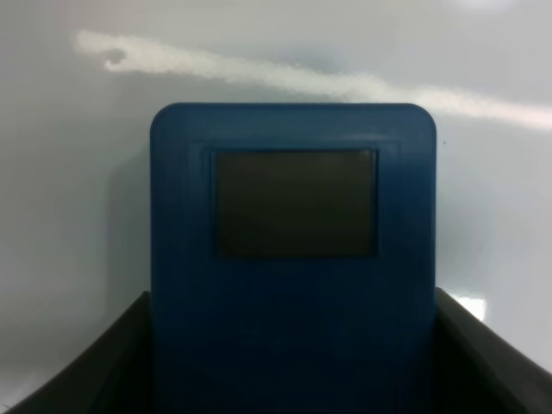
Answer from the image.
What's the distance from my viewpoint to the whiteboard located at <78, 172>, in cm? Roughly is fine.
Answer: 12 centimetres
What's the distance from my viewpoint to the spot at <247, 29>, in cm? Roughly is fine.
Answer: 12 centimetres
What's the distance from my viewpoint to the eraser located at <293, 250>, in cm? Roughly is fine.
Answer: 10 centimetres
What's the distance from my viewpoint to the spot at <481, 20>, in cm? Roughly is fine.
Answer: 12 centimetres
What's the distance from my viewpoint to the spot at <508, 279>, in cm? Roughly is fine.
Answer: 13 centimetres
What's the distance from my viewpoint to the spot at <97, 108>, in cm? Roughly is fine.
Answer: 12 centimetres
